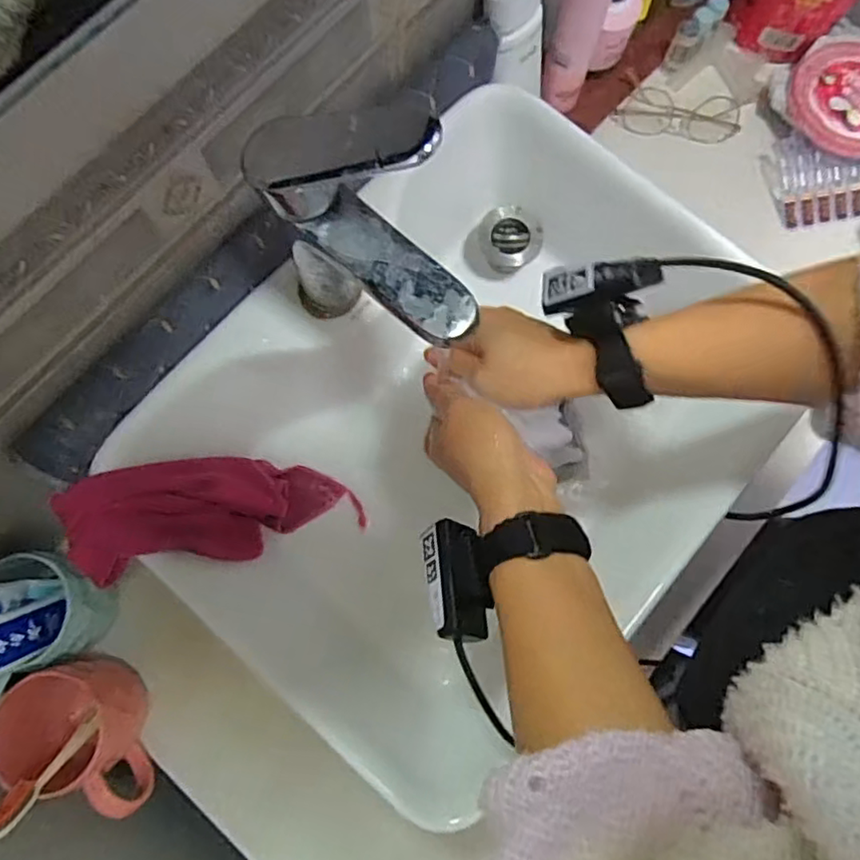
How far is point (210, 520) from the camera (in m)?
0.46
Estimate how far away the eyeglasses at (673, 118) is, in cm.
66.0
